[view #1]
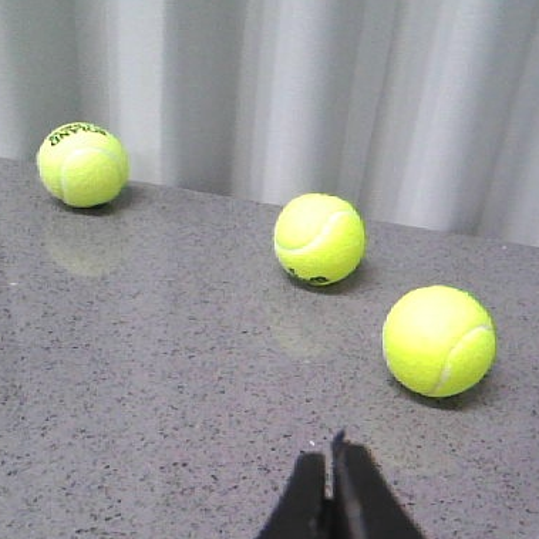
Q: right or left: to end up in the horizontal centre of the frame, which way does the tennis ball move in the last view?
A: left
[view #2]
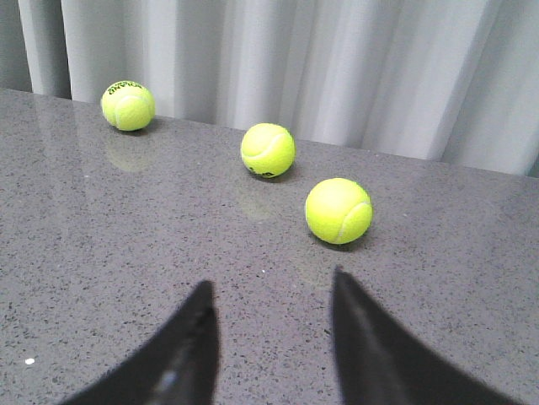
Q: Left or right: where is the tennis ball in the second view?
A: left
